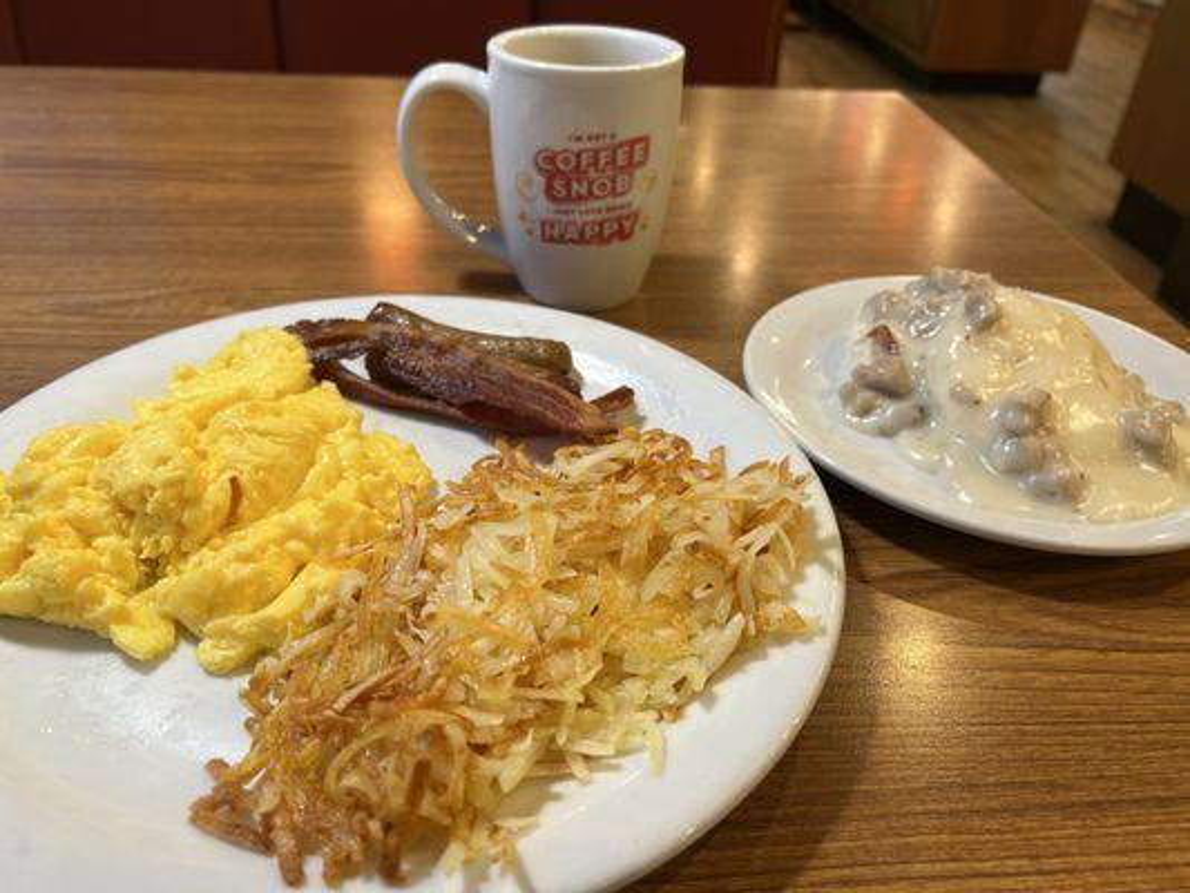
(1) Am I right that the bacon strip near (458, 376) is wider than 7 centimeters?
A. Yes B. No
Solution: B
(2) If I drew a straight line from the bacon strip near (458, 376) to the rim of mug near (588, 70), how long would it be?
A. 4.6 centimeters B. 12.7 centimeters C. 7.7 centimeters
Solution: B
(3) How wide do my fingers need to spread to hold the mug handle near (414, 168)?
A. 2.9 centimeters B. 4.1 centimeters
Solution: B
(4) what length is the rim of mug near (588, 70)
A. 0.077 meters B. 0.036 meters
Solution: A
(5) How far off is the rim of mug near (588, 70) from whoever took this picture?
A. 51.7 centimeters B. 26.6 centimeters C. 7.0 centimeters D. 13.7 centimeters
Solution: A
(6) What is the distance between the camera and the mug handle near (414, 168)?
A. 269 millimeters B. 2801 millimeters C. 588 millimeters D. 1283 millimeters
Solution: C
